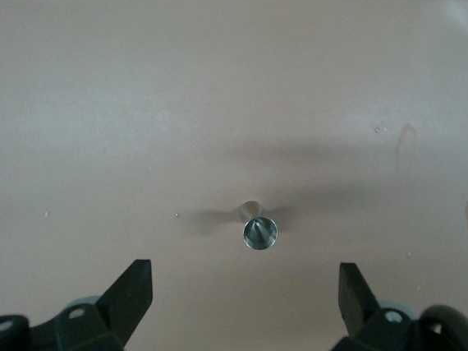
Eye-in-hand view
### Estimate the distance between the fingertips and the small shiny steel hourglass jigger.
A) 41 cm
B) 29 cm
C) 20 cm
B

